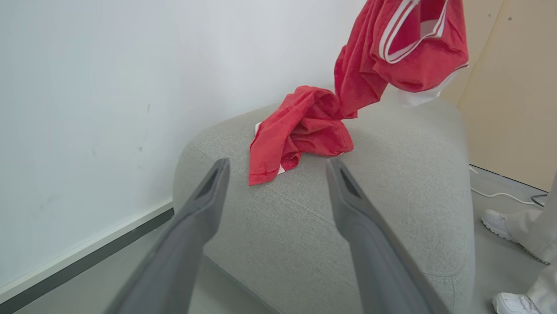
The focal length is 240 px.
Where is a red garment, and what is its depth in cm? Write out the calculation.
Position in the image: (303, 128)
Edges: (250, 146), (341, 112)
Size in the image = √((341 - 250)² + (146 - 112)²) = 97 px
Actual size ≈ 17.4 cm
Distance from the camera = focal length · actual size / size in the image = 240 · 17.4 / 97 = 43.1 cm
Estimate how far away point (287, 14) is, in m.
0.79
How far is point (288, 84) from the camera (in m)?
0.96
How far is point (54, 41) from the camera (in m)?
0.35
